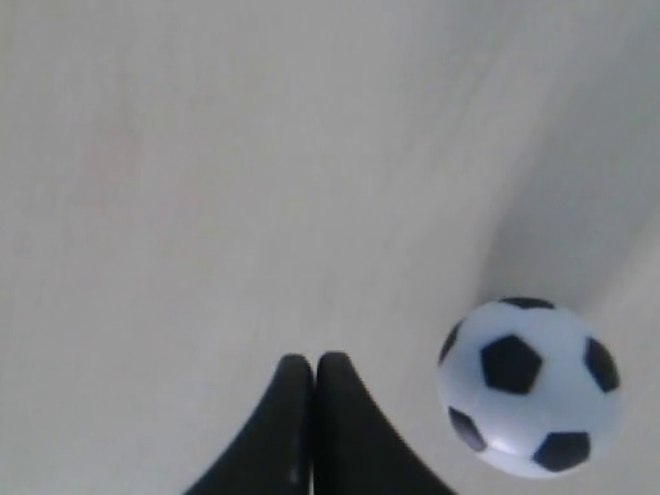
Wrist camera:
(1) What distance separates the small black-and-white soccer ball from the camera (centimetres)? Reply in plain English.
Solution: Close to 11.5 cm.
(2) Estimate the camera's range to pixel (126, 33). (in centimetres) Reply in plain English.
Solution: Depth: 12.6 cm.
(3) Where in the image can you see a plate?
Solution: I can't spot any plate.
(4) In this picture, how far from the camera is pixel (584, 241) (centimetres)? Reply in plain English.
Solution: 14.0 cm, roughly.
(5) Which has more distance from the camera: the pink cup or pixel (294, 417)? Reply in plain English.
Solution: I'd need a view that shows the pink cup, and this one doesn't.
